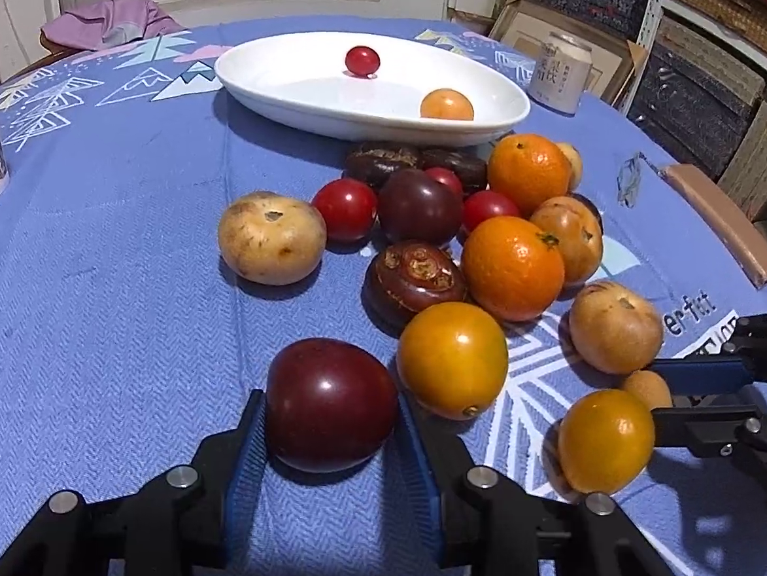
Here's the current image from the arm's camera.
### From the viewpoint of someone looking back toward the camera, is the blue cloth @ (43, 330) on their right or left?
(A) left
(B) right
(B)

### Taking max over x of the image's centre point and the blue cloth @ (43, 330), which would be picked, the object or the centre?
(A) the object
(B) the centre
(B)

